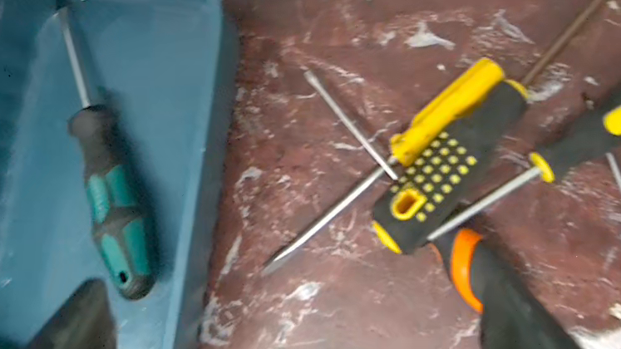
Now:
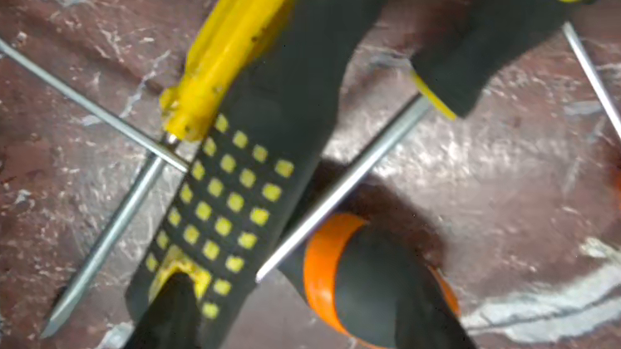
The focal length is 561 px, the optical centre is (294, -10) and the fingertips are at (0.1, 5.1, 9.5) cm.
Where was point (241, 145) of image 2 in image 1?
[453, 144]
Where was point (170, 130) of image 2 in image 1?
[395, 152]
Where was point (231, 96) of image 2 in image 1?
[447, 127]
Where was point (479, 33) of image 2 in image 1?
[568, 140]
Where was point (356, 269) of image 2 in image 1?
[482, 258]
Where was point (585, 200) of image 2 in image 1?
[616, 277]
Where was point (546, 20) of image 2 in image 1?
[603, 143]
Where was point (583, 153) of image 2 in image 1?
[617, 245]
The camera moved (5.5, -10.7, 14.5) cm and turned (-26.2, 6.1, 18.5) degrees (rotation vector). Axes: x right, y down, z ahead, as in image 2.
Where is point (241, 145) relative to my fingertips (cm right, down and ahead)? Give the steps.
In image 1: (453, 144)
Lens distortion: small
With the camera's turn undone = (453, 144) rotated by (26.2, -6.1, -18.5) degrees = (388, -162)
Parallax in y = -162 − 145 = -307 px
Pixels from centre = -162 − (-10) = -152 px
Depth = (focal length × move down − pixels from centre × move ahead) ÷ parallax = (561 × (-10.7) − (-152) × 14.5) ÷ (-307) = (-6002.7 − (-2204)) ÷ (-307) = -3798.7 ÷ (-307) = 12.4 cm
Right of the camera ≈ -1.2 cm
Down from the camera ≈ 3.2 cm
Offset = (right, down, depth) − fingertips = (-1.2, 3.2, 12.4) − (0.1, 5.1, 9.5) = (-1.3, -1.9, 2.9) cm
Between the fingers? no
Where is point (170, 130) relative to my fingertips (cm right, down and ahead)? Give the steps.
In image 1: (395, 152)
Lens distortion: small
With the camera's turn undone = (395, 152) rotated by (26.2, -6.1, -18.5) degrees = (337, -136)
Parallax in y = -136 − 130 = -266 px
Pixels from centre = -136 − (-10) = -126 px
Depth = (focal length × move down − pixels from centre × move ahead) ÷ parallax = (561 × (-10.7) − (-126) × 14.5) ÷ (-266) = (-6002.7 − (-1827)) ÷ (-266) = -4175.7 ÷ (-266) = 15.7 cm
Right of the camera ≈ -3.5 cm
Down from the camera ≈ 3.6 cm
Offset = (right, down, depth) − fingertips = (-3.5, 3.6, 15.7) − (0.1, 5.1, 9.5) = (-3.6, -1.5, 6.2) cm
Between the fingers? no
